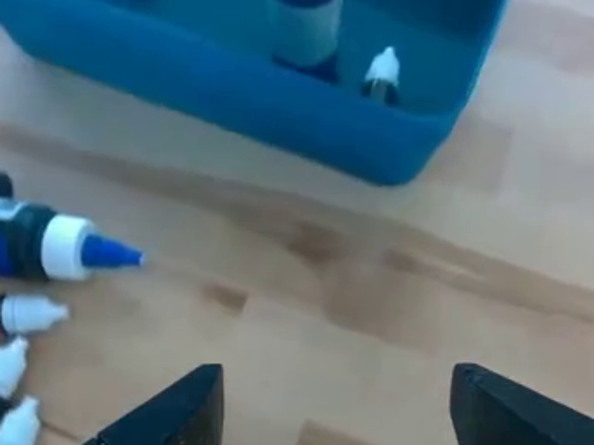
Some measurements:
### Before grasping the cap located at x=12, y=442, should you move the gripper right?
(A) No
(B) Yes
A

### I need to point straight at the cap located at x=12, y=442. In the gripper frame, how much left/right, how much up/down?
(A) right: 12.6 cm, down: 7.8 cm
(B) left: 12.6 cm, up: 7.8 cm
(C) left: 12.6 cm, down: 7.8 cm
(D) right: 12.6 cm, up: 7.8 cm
C

